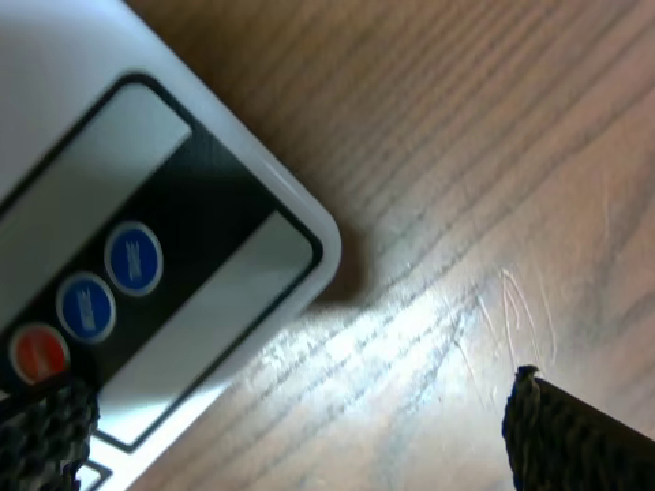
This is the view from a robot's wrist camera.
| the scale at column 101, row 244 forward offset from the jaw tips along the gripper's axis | 0.3 inches |
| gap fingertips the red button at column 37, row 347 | 2.2 inches |
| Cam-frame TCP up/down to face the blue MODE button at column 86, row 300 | up |
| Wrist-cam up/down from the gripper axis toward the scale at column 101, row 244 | up |
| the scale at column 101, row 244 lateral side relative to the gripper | left |
